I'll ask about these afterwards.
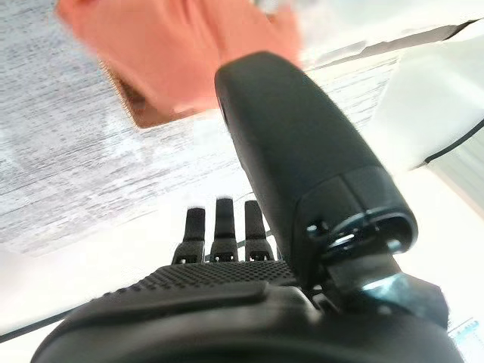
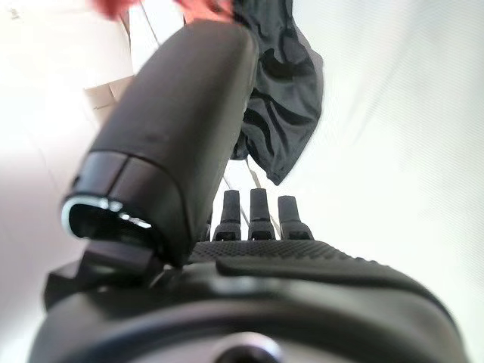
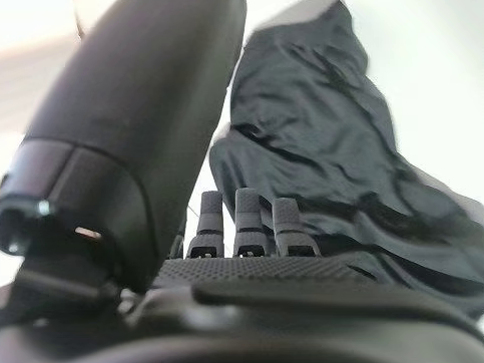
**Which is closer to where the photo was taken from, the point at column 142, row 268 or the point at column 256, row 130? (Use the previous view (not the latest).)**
The point at column 142, row 268.

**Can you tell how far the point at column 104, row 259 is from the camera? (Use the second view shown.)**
~0.05 metres.

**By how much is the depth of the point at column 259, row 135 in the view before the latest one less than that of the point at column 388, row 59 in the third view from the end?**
0.77 metres.

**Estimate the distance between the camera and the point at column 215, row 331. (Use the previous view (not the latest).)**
~0.04 metres.

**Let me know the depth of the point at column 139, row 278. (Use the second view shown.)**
~0.05 metres.

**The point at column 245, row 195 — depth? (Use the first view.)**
~1.87 metres.

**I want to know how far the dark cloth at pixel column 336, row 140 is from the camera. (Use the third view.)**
~0.37 metres.

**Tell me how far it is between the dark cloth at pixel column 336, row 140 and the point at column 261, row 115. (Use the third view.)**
~0.13 metres.

